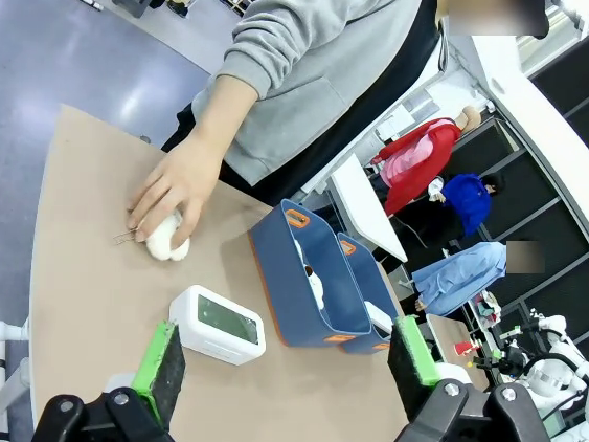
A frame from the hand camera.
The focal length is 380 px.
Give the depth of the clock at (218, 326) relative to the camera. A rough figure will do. Estimated at 18 inches.
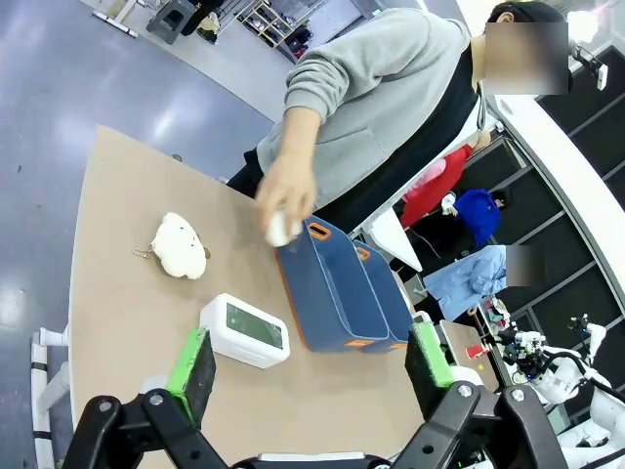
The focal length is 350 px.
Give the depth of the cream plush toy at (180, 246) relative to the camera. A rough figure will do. Estimated at 18 inches.
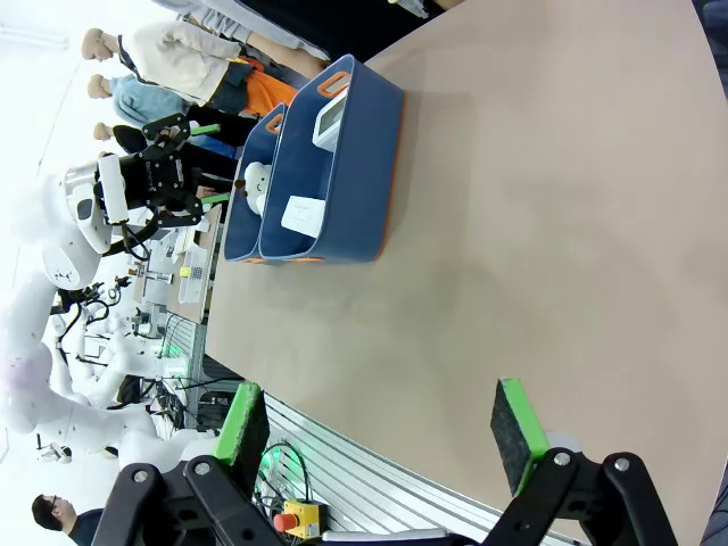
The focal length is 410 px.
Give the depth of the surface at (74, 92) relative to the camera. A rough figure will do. Estimated at 145 inches.
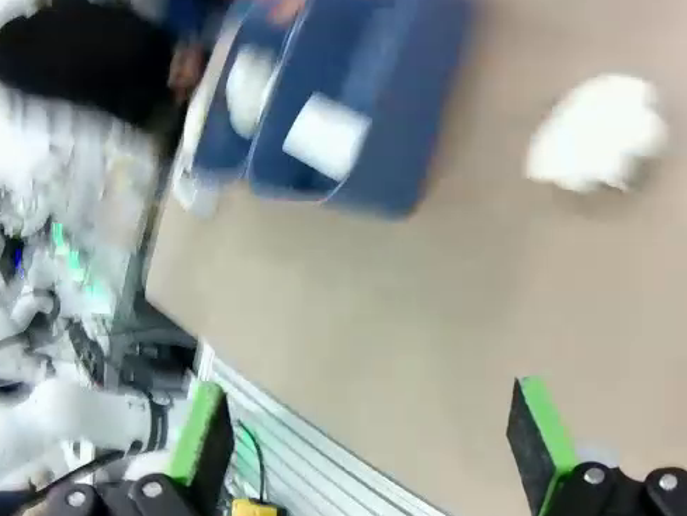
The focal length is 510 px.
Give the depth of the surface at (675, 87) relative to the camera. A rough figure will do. Estimated at 12 inches.
